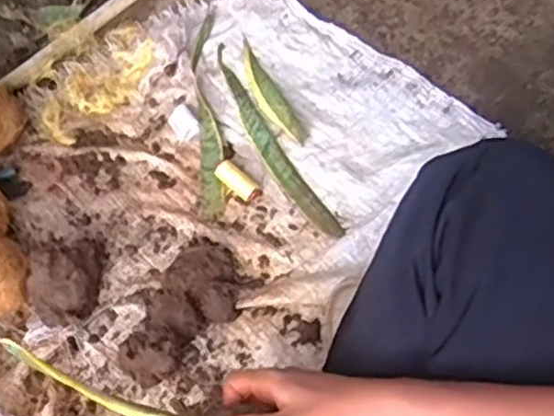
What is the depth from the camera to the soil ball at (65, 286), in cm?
74.5
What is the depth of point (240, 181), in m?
0.797
